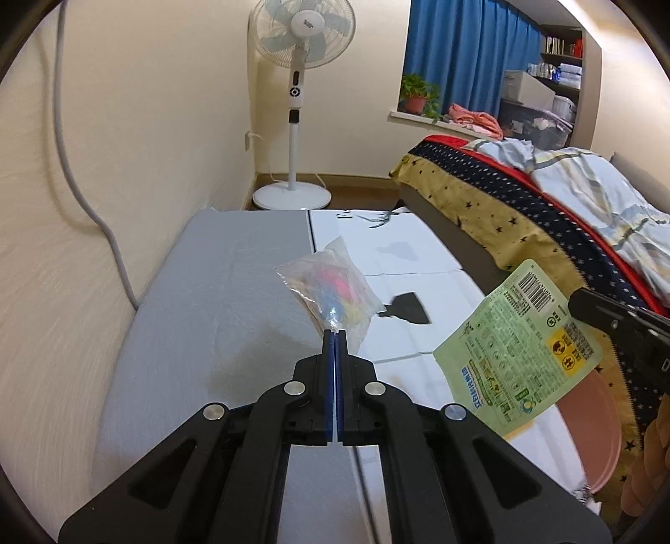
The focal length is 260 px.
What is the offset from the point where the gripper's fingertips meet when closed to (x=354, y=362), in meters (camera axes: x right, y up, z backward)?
(0.008, -0.001, 0.032)

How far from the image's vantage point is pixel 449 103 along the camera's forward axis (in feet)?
5.595

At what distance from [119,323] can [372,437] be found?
29.7cm

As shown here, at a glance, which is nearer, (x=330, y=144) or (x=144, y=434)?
(x=144, y=434)

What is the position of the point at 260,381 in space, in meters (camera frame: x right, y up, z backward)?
(-0.070, -0.100, -0.218)

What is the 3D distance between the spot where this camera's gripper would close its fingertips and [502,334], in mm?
126

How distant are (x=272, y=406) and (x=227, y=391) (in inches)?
6.69

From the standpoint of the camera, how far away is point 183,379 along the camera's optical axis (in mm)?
201

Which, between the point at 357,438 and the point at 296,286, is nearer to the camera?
the point at 357,438

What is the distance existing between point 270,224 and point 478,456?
443 millimetres

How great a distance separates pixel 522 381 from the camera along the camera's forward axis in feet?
0.437

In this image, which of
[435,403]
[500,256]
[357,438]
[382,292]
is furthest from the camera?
[500,256]

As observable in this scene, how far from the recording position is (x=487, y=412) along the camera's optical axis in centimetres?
14.7

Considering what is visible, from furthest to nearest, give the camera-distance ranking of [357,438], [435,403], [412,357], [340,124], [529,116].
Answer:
1. [529,116]
2. [340,124]
3. [412,357]
4. [435,403]
5. [357,438]

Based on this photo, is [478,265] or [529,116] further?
[529,116]

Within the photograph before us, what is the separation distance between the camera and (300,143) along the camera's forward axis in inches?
50.90

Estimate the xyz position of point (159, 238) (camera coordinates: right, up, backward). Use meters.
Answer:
(-0.266, 0.052, -0.323)

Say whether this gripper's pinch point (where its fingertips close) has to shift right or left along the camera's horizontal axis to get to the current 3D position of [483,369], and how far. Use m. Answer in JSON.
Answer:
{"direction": "right", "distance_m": 0.113}

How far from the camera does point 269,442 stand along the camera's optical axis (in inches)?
2.15

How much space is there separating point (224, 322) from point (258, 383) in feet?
0.279

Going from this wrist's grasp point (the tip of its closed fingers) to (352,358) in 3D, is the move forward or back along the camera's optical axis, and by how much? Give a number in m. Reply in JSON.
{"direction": "back", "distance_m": 0.030}

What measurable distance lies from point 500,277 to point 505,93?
7.538 feet

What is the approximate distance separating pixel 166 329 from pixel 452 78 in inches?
98.52

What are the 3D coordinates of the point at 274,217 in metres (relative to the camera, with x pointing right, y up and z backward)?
(-0.114, 0.103, -0.463)

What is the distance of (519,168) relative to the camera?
0.571 m

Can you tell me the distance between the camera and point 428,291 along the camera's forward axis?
34.2 cm

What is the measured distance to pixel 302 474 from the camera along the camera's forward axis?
0.155 metres
